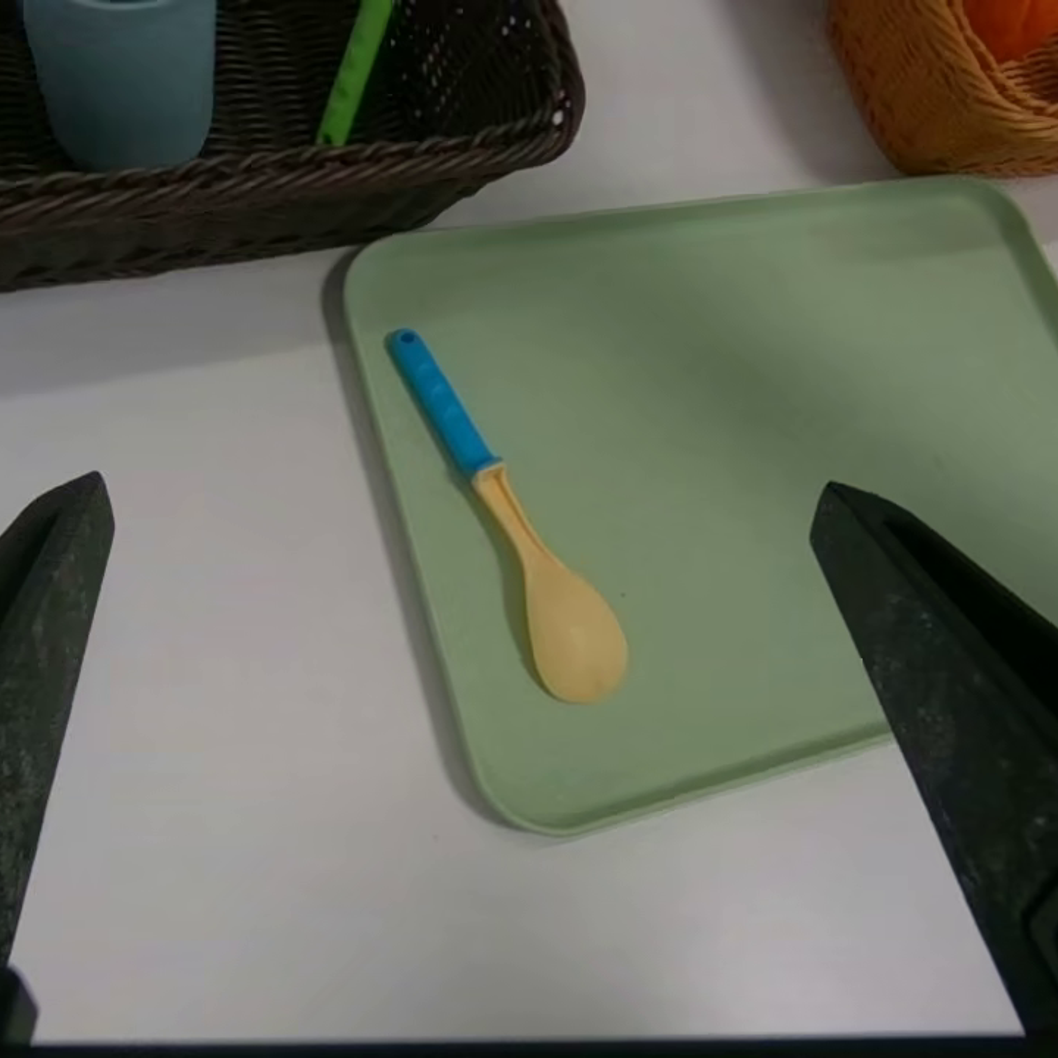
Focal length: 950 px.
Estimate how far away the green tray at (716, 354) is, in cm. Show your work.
Actual span ≈ 27.0 cm
Edges: (700, 204), (860, 743)
Apparent span = √((860 - 700)² + (743 - 204)²) = 562 px
Distance from the camera = focal length × actual span / apparent span = 950 × 27.0 / 562 = 45.6 cm
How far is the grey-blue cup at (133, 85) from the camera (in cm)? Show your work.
Actual span ≈ 6.5 cm
Edges: (40, 85), (212, 85)
Apparent span = 212 - 40 = 172 px
Distance from the camera = focal length × actual span / apparent span = 950 × 6.5 / 172 = 35.9 cm
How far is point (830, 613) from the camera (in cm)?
41.8
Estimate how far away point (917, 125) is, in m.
0.492
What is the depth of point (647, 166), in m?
0.491
